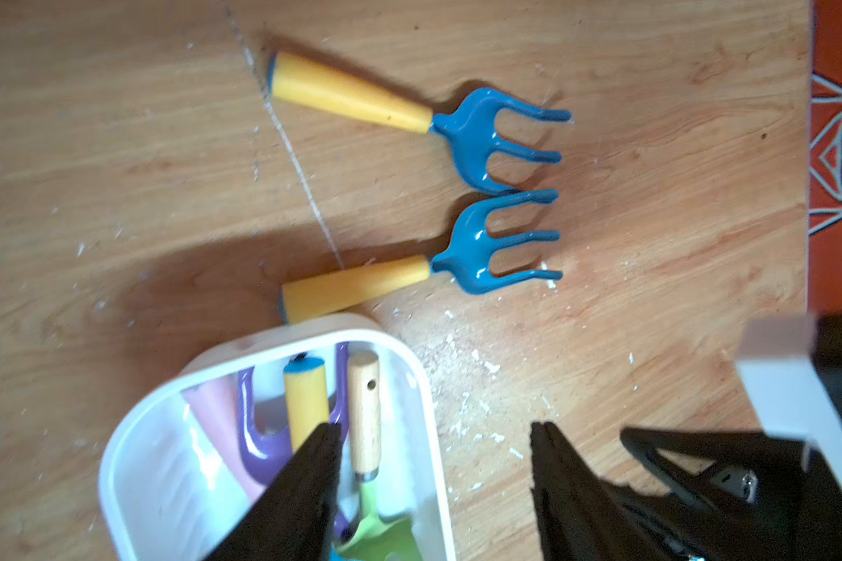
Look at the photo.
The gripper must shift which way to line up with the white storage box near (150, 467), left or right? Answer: Left.
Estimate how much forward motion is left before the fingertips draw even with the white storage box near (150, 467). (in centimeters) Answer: Roughly 5.7 cm.
